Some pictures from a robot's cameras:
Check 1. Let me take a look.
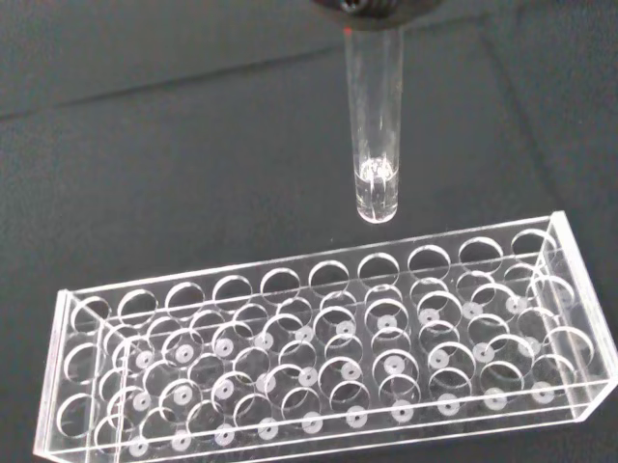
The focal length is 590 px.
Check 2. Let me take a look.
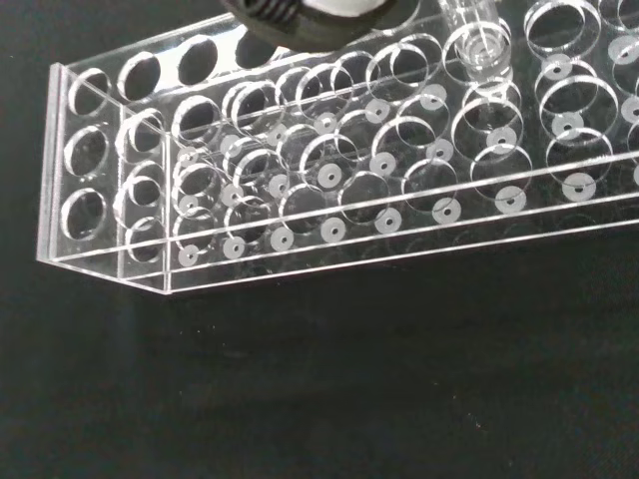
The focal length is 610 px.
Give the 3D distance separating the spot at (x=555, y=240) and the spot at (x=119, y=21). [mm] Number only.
260
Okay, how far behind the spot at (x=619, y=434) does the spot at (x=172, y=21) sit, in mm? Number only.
119
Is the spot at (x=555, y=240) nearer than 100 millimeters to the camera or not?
No.
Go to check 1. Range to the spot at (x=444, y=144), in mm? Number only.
398
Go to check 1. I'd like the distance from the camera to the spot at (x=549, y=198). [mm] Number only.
364
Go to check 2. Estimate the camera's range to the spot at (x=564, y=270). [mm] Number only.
227
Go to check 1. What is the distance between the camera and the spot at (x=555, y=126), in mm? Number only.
390
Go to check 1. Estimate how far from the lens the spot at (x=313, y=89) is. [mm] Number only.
445
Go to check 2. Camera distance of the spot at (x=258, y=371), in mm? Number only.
263
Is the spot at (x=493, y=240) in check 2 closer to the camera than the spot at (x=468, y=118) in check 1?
Yes.
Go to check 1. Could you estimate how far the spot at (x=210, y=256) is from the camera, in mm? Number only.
387
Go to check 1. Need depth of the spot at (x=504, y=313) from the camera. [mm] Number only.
320
